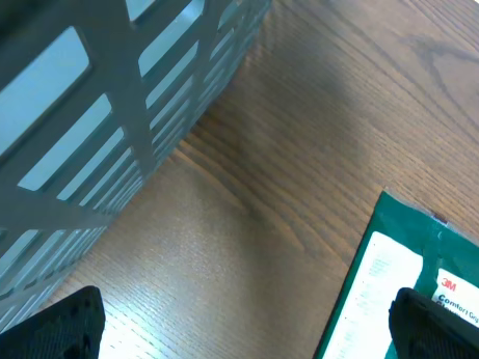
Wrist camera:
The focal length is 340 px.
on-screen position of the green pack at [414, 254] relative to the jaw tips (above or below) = above
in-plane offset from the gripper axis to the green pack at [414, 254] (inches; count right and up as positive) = [+6.0, -4.6]
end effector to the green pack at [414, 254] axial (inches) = 6.9
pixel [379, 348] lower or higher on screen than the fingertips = lower
